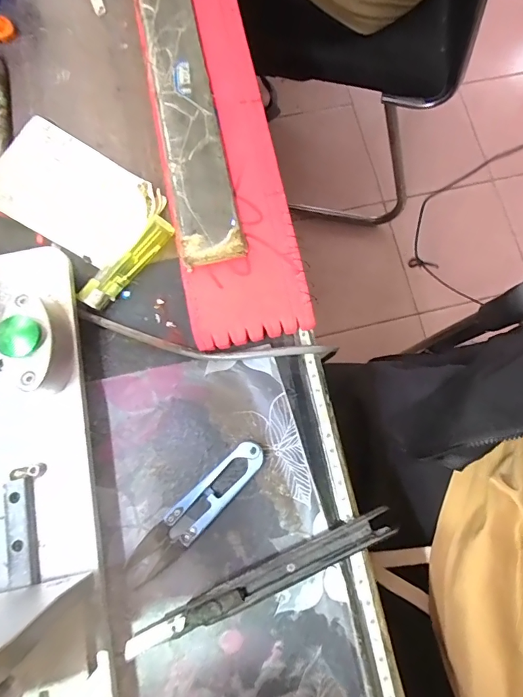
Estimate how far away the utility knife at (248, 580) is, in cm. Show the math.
Opposite edges: (124, 649), (391, 515)
True span parallel to the image plane ≈ 17.5 cm
Span in the image = √((391 - 124)² + (649 - 515)²) = 299 px
Focal length ≈ 420 px
Distance = focal length · true span / span in the image = 420 · 17.5 / 299 = 24.6 cm
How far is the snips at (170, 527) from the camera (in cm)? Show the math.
Opposite edges: (261, 447), (127, 581)
True span parallel to the image plane ≈ 11.7 cm
Span in the image = √((261 - 127)² + (581 - 447)²) = 190 px
Distance = focal length · true span / span in the image = 420 · 11.7 / 190 = 25.9 cm
